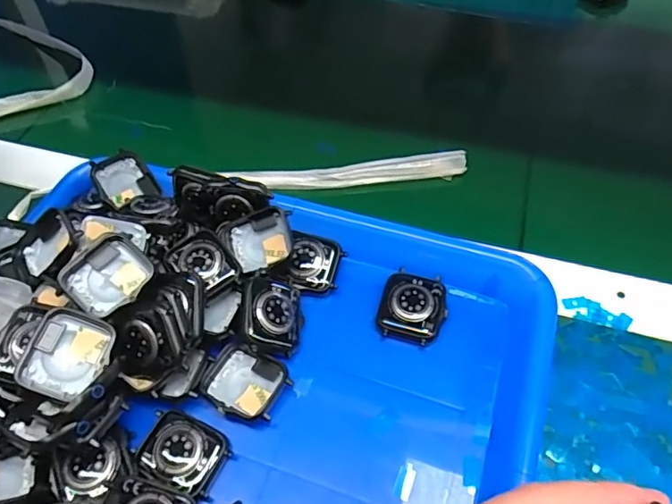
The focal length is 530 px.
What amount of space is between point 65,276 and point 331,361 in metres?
0.15

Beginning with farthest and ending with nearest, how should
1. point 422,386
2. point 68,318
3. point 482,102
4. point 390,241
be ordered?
point 482,102, point 390,241, point 422,386, point 68,318

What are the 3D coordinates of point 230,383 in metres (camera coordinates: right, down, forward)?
(-0.061, 0.075, 0.299)

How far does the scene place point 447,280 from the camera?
0.33m

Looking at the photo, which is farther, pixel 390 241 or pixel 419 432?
pixel 390 241

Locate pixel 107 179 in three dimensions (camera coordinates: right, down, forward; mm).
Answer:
(-152, -48, 345)

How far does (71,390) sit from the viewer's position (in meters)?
0.26

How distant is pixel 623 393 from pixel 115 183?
335 millimetres

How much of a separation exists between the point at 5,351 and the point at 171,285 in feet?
0.28

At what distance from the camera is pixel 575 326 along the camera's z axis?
32.0cm

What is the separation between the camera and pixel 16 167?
433 mm

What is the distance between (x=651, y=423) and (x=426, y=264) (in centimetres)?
14.6

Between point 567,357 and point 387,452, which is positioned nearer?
point 387,452

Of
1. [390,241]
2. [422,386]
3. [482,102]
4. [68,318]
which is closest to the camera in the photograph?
[68,318]

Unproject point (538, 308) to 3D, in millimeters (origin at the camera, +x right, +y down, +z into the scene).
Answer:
(113, 32, 299)

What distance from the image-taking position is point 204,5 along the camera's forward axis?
2.580 feet

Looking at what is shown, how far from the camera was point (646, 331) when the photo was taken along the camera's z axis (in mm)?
318

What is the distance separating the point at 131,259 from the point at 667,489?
303 millimetres

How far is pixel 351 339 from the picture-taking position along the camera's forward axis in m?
0.32

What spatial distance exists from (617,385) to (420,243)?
0.14 metres

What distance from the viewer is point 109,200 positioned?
1.098 ft

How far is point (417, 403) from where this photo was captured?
295 millimetres
